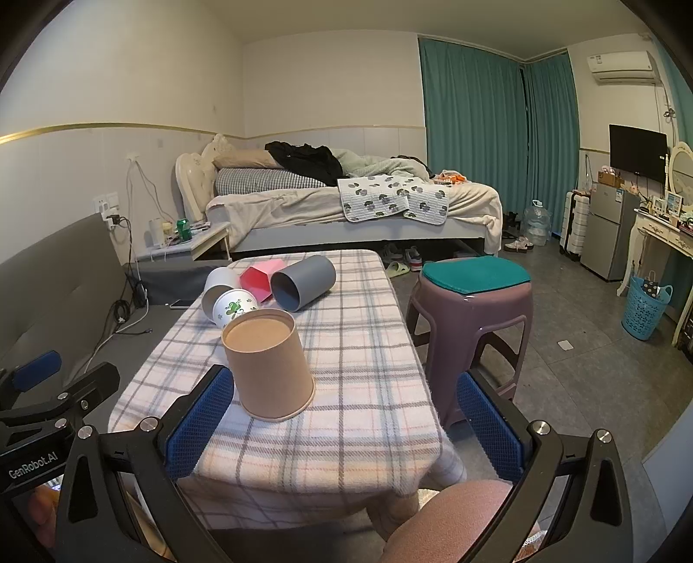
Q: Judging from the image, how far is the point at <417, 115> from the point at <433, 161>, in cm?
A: Approximately 60.6 centimetres.
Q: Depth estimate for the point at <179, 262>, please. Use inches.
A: Close to 36.7 inches.
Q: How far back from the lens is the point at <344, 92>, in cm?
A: Maybe 240.8 centimetres.
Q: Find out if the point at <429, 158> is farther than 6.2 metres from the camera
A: no
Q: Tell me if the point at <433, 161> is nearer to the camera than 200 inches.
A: yes
